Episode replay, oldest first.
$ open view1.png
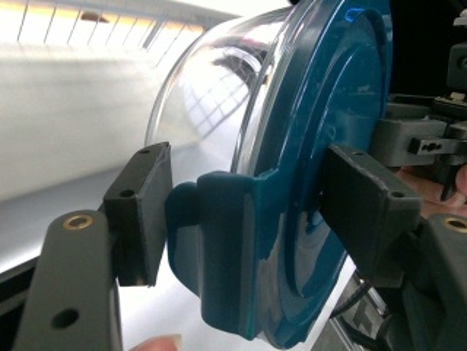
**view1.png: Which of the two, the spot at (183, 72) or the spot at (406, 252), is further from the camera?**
the spot at (183, 72)

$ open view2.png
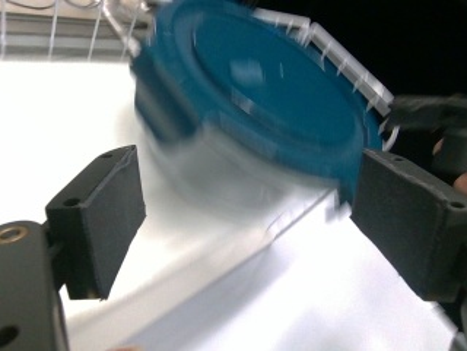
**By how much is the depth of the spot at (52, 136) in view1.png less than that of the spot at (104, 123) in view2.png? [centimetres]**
15.2 cm

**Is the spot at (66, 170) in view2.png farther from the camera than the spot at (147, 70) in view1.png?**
no

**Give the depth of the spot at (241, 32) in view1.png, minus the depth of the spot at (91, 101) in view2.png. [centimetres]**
-32.1 cm

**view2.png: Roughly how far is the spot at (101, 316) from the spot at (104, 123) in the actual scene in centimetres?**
roughly 26.0 cm

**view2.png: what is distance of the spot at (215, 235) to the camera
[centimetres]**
roughly 41.9 cm

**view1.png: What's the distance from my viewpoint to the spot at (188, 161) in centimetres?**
roughly 13.0 cm

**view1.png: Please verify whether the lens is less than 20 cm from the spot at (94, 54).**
no

